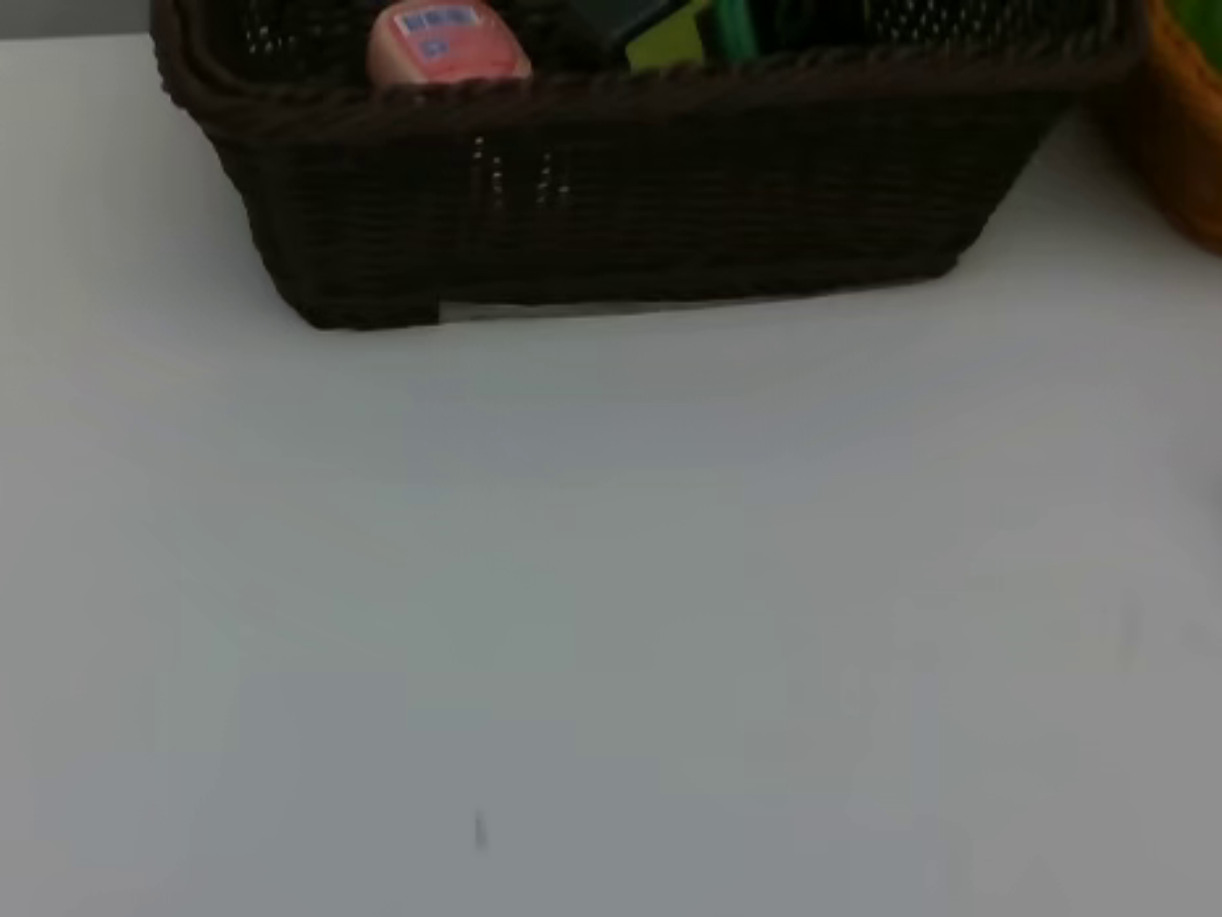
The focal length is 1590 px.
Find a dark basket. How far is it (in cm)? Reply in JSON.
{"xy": [618, 198], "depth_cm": 50.7}
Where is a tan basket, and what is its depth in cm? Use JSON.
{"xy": [1202, 135], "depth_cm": 54.7}
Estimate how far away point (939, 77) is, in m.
0.47
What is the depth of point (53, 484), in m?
0.51
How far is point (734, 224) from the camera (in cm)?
52.4
